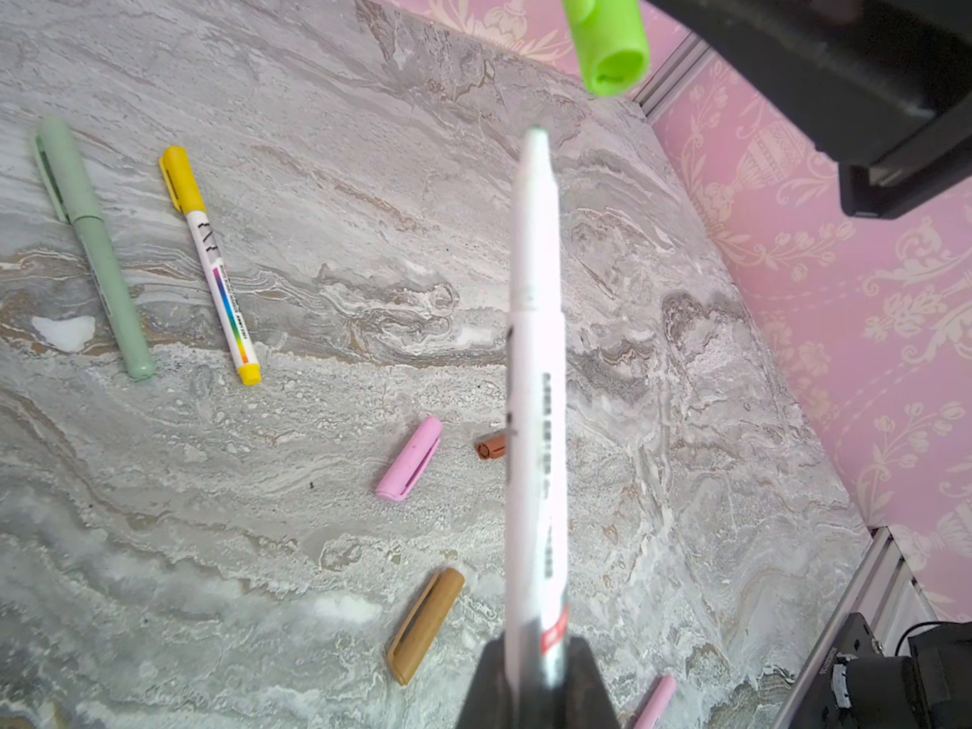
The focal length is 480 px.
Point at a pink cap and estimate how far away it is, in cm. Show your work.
Pixel: (411, 458)
Edge pixels: (386, 499), (440, 421)
Apparent size = √((440 − 386)² + (499 − 421)²) = 95 px
Physical size ≈ 5.7 cm
Distance = focal length × physical size / apparent size = 480 × 5.7 / 95 = 28.8 cm
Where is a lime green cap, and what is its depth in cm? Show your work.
Pixel: (605, 28)
Edge pixels: (571, 36), (642, 18)
Apparent size = √((642 − 571)² + (36 − 18)²) = 73 px
Physical size ≈ 1.1 cm
Distance = focal length × physical size / apparent size = 480 × 1.1 / 73 = 7.2 cm
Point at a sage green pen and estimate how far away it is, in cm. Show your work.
Pixel: (95, 250)
Edge pixels: (42, 117), (142, 379)
Apparent size = √((142 − 42)² + (379 − 117)²) = 280 px
Physical size ≈ 13.9 cm
Distance = focal length × physical size / apparent size = 480 × 13.9 / 280 = 23.8 cm
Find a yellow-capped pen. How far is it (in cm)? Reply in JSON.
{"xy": [214, 267], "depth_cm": 26.5}
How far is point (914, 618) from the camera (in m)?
0.621
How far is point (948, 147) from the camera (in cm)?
9.6
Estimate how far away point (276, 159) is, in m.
0.329
